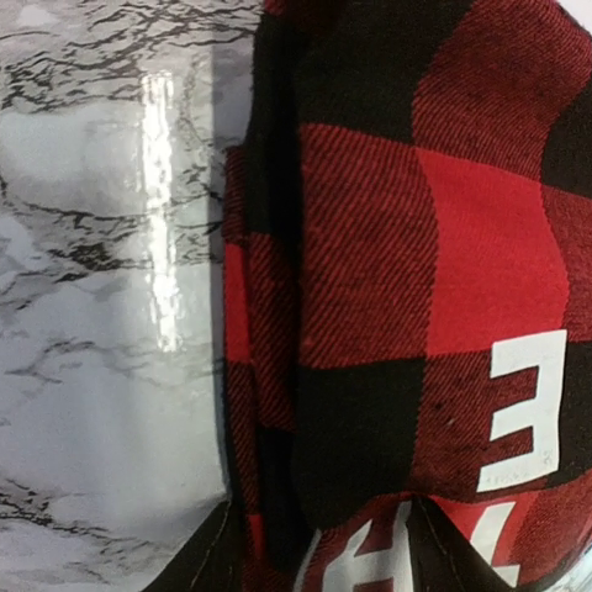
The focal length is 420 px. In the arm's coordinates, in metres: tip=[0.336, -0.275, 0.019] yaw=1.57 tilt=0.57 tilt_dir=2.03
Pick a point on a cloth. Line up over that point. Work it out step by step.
Cloth: pixel (458, 197)
Where the gripper would land: (326, 520)
Offset right in the picture ≈ 0.028 m
Offset up in the picture ≈ 0.076 m
Picture right, in the arm's axes = (cos(yaw), sin(yaw)) = (cos(1.57), sin(1.57)) = (0.001, 1.000)
Picture up, in the arm's axes = (-sin(yaw), cos(yaw)) = (-1.000, 0.001)
Move = offset right × picture right + offset up × picture up = 0.028 × (0.001, 1.000) + 0.076 × (-1.000, 0.001) = (-0.076, 0.028) m
Target = tip + move = (0.336, -0.275) + (-0.076, 0.028) = (0.260, -0.247) m
Length of the move = √((-0.076)² + 0.028²) = 0.081 m
Lined up before moving (within 0.02 m)? 0.081 ≥ 0.02, so no
